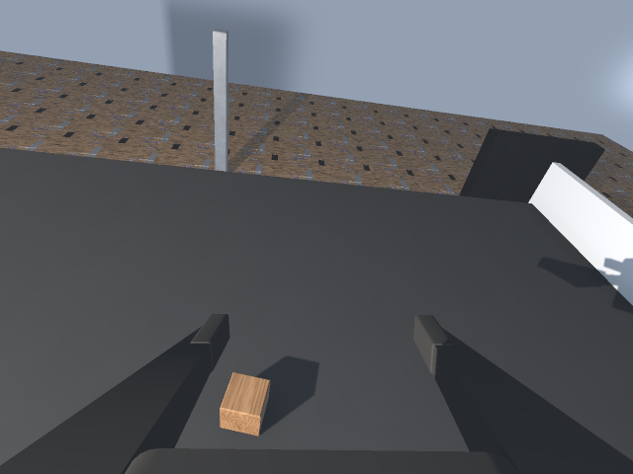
Say which is more distant from the camera: point (618, 371) or the block at (244, 404).
point (618, 371)
From the camera, how far is point (438, 242)? [mm] Digits only.
705
Tell me the distance from the viewpoint to point (12, 179). [mm] Digits only.
657
Which is closer to the camera if you compare point (275, 202) and point (439, 279)?
point (439, 279)
